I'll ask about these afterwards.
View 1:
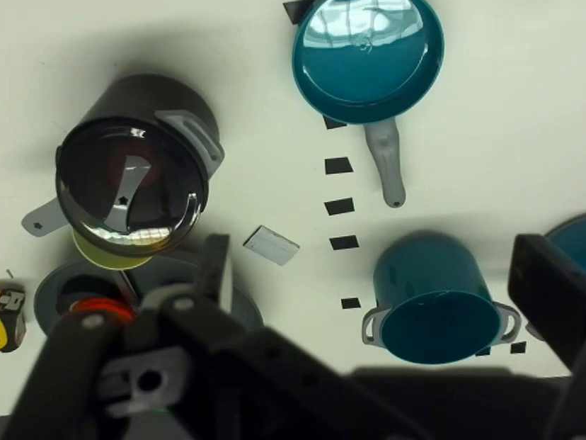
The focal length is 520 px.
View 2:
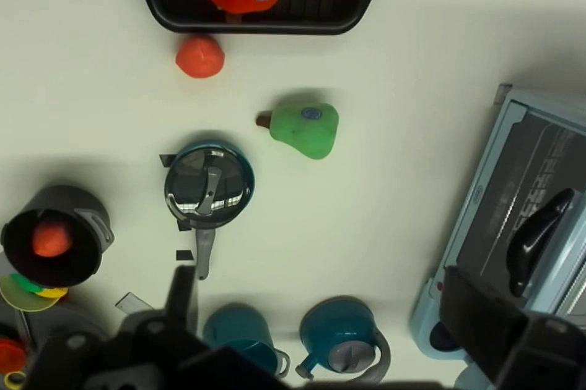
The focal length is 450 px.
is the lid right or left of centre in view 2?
left
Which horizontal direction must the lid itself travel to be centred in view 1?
right
